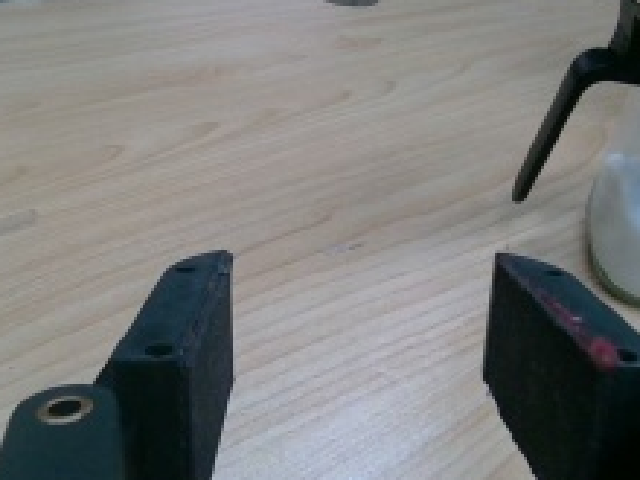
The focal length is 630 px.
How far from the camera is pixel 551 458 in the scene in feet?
0.270

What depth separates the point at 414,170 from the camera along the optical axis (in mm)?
294

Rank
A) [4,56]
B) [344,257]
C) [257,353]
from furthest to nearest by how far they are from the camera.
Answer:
[4,56] → [344,257] → [257,353]

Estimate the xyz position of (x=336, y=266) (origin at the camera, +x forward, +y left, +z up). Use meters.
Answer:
(0.230, -0.006, -0.010)

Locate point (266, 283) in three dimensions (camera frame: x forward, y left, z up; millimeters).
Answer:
(219, 19, -15)

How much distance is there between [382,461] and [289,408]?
0.097ft

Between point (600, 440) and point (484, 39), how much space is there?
42.6 centimetres

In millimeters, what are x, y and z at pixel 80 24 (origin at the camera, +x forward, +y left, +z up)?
(413, 157, 140)

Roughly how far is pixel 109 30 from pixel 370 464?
13.60 inches

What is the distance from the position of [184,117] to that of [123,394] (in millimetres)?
263

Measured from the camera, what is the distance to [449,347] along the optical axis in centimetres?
20.1

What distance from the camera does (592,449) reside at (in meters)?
0.073

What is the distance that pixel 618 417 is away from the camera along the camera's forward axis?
72 millimetres

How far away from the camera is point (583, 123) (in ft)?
1.155

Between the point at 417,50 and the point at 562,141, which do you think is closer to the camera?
the point at 562,141

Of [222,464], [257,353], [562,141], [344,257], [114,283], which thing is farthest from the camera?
[562,141]

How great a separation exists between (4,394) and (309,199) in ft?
0.460

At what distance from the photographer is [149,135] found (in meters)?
0.299

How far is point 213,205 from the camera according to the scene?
0.838 feet

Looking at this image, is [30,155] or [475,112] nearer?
[30,155]

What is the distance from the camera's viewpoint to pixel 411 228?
0.255 m

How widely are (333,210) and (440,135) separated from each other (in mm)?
97

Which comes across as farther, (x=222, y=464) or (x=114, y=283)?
(x=114, y=283)
